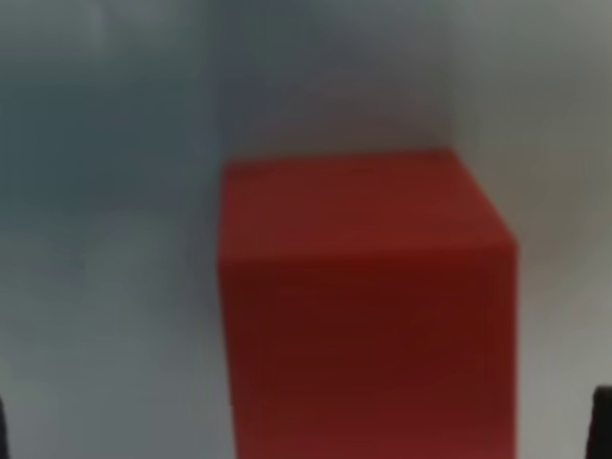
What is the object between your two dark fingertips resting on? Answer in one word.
Surface
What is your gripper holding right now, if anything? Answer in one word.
Nothing
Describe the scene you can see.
A plain red block sits in the middle of the view, running off the bottom edge, on a smooth greyish surface with soft reflections. Small dark tips, likely the gripper's fingers, show at the lower left and right edges. The picture is dim and rather blurry.
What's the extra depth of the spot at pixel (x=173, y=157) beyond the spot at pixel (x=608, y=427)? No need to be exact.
38 mm
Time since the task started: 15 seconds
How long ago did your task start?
The task started 15 seconds ago.
